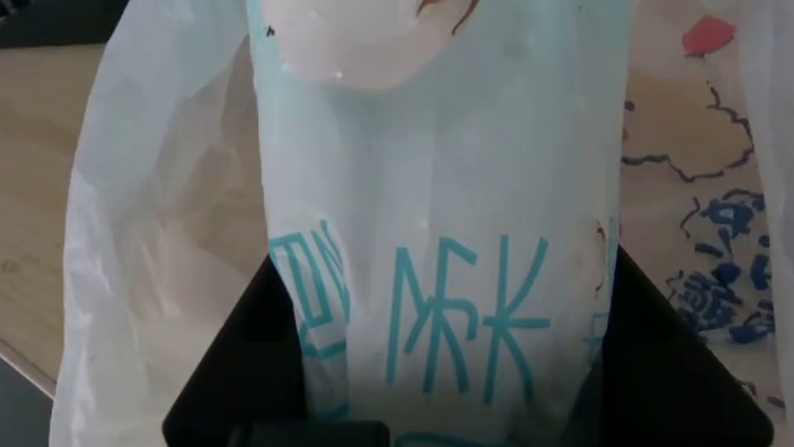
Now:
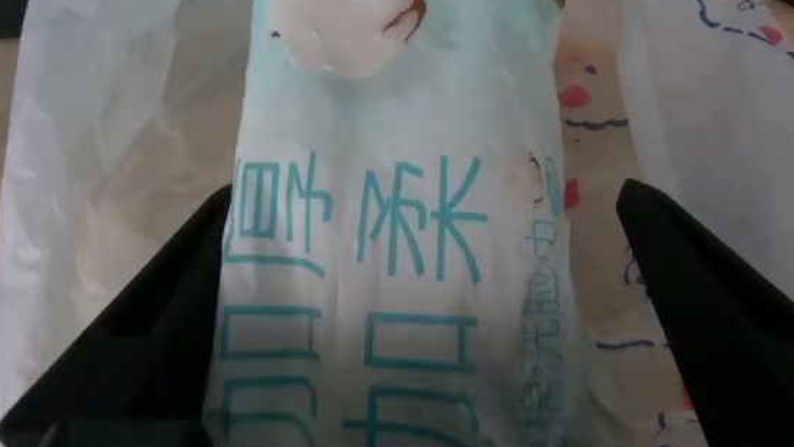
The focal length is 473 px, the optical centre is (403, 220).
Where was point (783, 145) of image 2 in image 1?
out of view
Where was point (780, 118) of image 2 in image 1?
out of view
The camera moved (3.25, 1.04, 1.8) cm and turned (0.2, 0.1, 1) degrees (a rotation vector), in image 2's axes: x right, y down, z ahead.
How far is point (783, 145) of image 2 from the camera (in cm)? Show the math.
Same point in image 1: out of view, so can't triangulate
Depth ≈ 11.5 cm
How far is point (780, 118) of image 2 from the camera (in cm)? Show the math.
Same point in image 1: out of view, so can't triangulate
Depth ≈ 11.8 cm
